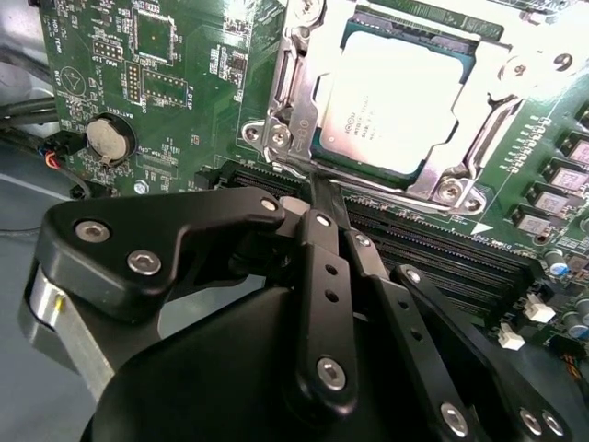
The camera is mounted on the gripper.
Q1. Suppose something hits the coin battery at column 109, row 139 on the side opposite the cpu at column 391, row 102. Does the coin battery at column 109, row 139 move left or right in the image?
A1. right

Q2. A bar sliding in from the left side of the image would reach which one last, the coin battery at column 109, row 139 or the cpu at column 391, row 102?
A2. the cpu

